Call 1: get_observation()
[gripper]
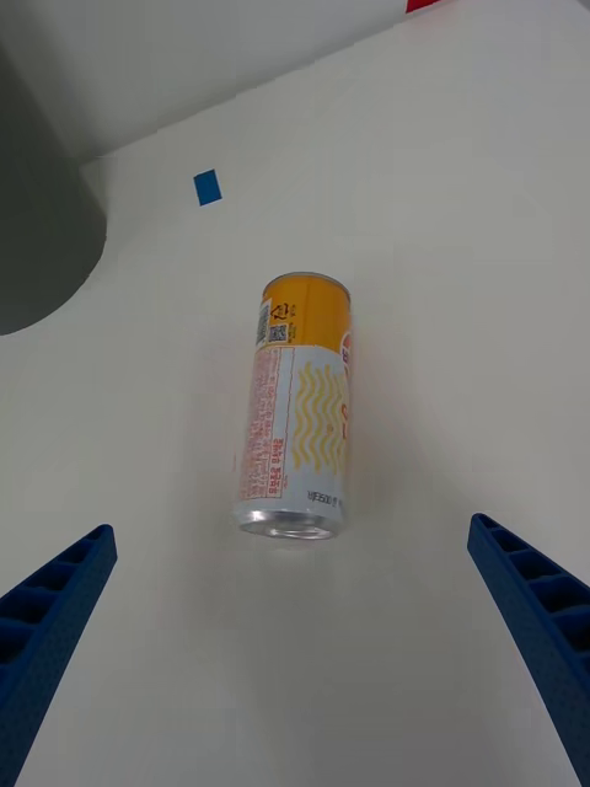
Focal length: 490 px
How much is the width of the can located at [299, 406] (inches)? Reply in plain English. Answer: About 1.9 inches.
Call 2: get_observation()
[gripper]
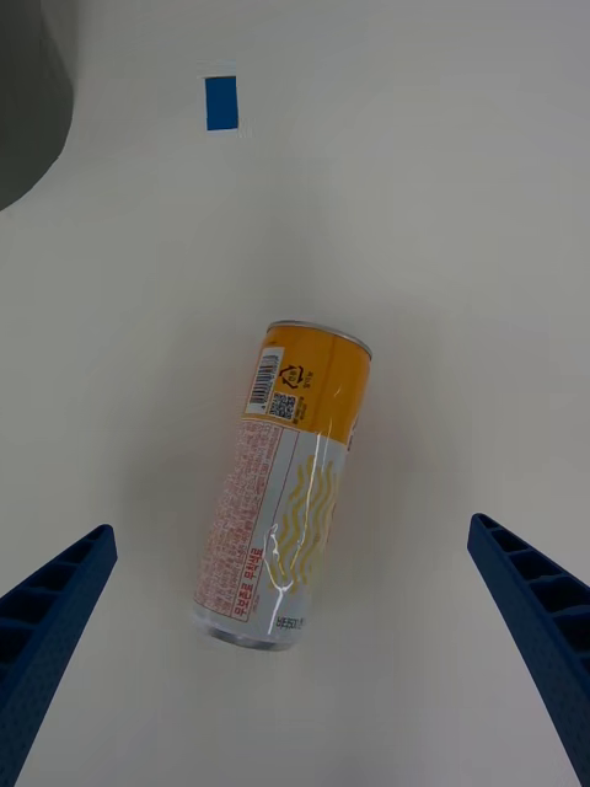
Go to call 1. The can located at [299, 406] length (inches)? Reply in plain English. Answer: I'd put the can located at [299, 406] at 5.5 inches.
